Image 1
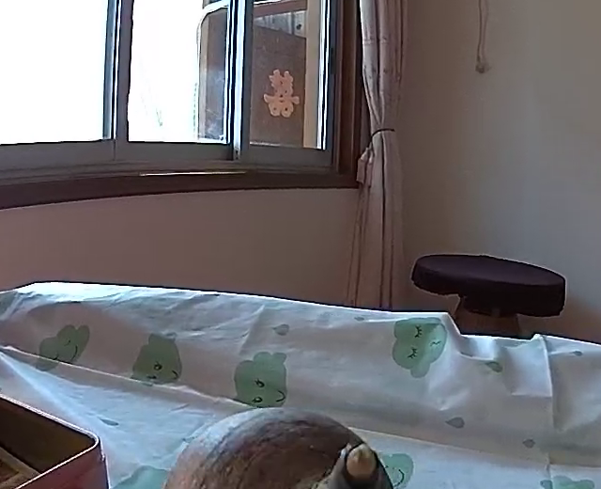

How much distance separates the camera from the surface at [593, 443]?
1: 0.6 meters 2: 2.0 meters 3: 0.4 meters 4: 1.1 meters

3

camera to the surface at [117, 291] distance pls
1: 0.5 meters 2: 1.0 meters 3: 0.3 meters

1

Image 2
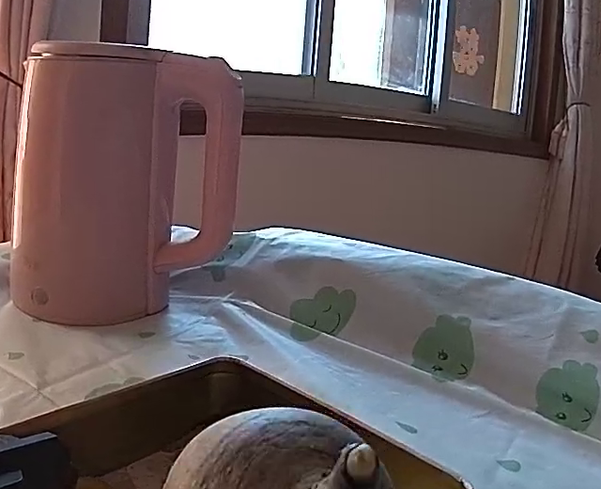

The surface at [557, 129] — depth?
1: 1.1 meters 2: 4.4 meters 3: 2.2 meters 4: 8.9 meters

3

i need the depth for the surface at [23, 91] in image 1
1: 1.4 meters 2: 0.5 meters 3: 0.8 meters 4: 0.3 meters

1

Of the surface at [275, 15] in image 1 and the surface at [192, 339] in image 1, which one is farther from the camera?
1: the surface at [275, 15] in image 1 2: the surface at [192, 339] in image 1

1

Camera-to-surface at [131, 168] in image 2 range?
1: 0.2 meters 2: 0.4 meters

2

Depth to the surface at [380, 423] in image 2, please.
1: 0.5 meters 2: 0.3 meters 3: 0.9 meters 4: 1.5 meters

2

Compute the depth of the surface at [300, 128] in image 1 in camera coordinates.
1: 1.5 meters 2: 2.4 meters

2

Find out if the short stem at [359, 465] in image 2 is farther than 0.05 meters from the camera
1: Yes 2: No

1

